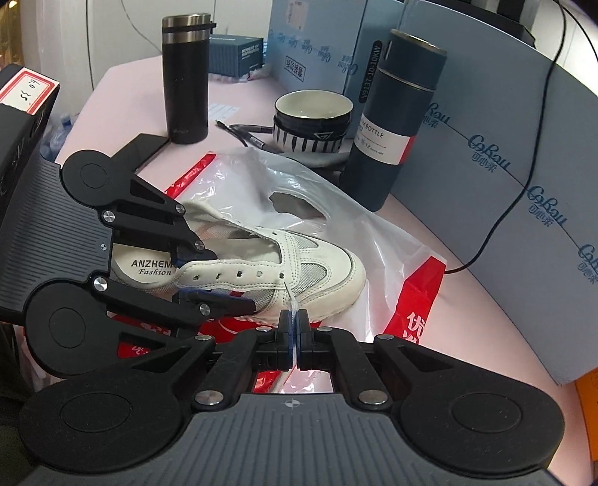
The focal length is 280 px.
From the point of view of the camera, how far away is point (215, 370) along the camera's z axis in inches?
2.79

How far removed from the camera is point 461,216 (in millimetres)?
301

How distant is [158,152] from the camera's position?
39.0cm

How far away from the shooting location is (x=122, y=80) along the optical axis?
2.113ft

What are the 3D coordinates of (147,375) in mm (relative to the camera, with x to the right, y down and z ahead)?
(-38, 34, 63)

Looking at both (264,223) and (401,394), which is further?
(264,223)

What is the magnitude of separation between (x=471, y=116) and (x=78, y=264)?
366mm

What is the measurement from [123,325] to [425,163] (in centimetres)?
36.0

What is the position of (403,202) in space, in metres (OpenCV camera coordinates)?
(0.165, -0.070, 0.381)

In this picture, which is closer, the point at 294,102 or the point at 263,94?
the point at 294,102

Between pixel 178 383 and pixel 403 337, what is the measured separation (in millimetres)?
215

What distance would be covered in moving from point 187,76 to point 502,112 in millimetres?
402

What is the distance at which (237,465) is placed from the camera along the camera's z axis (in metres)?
0.035

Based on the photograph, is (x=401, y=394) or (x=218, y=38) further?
(x=218, y=38)

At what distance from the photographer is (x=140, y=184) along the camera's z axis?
154 mm

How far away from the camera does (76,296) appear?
0.322ft

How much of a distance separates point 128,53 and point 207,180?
1678 mm

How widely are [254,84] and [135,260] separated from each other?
2.109ft

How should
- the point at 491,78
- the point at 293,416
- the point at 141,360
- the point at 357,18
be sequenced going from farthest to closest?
1. the point at 357,18
2. the point at 491,78
3. the point at 141,360
4. the point at 293,416

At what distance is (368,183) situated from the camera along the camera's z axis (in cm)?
32.4

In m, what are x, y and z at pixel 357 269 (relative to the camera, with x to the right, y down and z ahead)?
(0.059, 0.017, 0.238)

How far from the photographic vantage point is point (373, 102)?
10.26 inches

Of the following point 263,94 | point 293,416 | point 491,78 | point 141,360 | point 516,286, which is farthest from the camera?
point 263,94
